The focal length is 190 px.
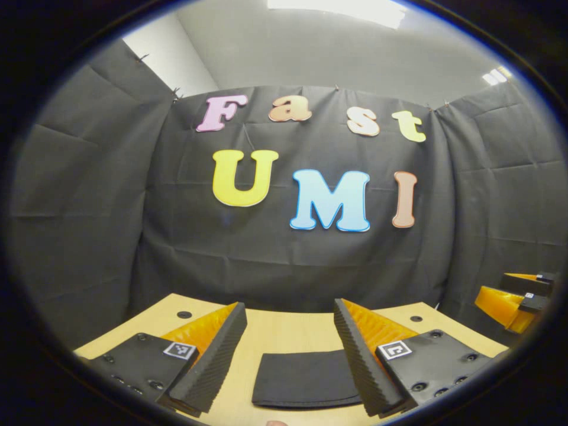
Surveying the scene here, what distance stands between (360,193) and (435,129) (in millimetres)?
834

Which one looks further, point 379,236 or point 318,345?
point 379,236

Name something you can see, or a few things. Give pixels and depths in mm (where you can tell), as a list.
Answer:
- tabletop (291, 331): 564 mm
- folded jeans (306, 386)

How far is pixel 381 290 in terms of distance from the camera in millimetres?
785

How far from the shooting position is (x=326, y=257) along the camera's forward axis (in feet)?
2.810

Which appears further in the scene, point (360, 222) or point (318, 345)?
point (360, 222)

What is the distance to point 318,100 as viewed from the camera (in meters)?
0.939

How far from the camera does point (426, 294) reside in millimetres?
744

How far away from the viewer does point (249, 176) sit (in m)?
0.976

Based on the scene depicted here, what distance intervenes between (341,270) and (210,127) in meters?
1.234

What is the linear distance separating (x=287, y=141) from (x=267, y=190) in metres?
0.329

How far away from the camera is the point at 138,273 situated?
42.44 inches

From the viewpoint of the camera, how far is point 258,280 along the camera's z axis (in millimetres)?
904

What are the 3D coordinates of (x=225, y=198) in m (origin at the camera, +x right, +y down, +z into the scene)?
(-0.314, -0.089, 0.981)

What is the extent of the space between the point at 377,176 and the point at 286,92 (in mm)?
815

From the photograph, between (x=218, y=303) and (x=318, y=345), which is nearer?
(x=318, y=345)

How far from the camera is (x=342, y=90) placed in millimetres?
967

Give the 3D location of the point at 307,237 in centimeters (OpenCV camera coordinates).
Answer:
(11.1, 13.3, 88.7)
